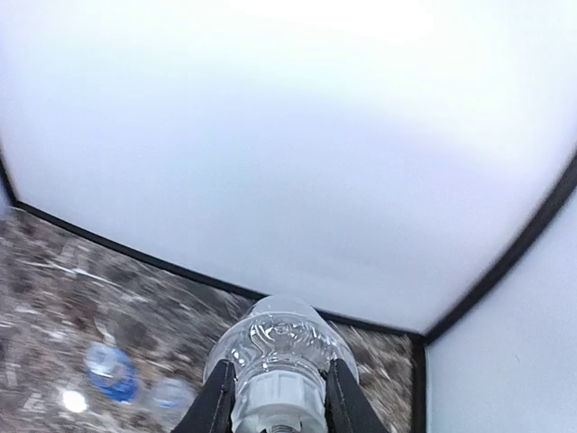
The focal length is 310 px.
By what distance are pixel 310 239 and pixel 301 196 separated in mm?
92

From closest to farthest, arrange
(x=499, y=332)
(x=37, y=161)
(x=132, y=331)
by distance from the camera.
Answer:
(x=499, y=332)
(x=132, y=331)
(x=37, y=161)

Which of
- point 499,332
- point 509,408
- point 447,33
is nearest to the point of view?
point 447,33

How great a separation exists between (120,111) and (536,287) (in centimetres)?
73.4

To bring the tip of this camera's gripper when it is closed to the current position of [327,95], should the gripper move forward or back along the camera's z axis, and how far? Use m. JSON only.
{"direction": "forward", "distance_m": 0.281}

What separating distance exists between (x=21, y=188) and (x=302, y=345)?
2.910 feet

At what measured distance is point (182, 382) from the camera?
0.464m

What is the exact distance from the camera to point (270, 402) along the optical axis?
0.076 metres

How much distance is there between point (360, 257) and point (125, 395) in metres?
0.448

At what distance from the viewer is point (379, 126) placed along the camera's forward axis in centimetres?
38.7

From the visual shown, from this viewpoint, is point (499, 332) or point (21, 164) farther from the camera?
point (21, 164)

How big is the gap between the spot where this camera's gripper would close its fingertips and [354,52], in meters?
0.358

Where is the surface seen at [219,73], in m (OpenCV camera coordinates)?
(-0.081, -0.193, 0.380)

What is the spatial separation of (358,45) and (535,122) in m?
0.278

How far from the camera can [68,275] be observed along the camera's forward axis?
55.2 centimetres

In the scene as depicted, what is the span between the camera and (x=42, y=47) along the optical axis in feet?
1.232

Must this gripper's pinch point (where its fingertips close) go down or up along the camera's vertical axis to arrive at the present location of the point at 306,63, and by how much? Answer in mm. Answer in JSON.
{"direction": "up", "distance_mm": 243}

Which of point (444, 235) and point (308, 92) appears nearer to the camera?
point (308, 92)

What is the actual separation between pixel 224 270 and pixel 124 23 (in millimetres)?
501

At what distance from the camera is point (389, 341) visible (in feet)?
1.978

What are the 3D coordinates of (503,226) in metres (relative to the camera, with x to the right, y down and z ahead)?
(0.389, 0.017, 0.441)

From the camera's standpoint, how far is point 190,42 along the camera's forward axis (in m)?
0.357

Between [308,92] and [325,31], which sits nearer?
[325,31]

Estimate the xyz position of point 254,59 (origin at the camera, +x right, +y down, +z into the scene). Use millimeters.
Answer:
(-33, -202, 362)

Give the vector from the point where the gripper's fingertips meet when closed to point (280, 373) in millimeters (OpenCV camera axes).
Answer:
(0, -2, -3)

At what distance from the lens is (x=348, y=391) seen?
72 mm

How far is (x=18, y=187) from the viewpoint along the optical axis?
2.064ft
